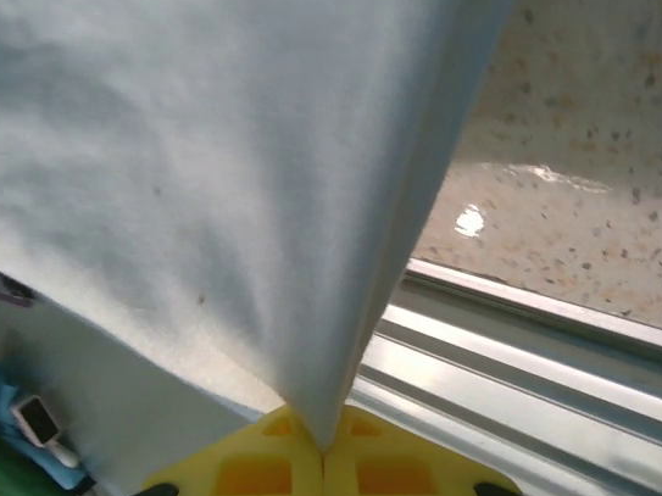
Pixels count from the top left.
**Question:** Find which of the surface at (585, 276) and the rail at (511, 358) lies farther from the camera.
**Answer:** the rail at (511, 358)

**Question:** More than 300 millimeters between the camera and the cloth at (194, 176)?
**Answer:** no

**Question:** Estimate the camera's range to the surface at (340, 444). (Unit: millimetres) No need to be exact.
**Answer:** 73 millimeters

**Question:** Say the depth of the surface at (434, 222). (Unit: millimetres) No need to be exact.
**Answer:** 157 millimeters

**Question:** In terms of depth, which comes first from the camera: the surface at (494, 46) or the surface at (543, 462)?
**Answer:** the surface at (494, 46)

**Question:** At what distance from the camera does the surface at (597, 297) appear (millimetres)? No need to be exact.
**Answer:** 138 millimeters

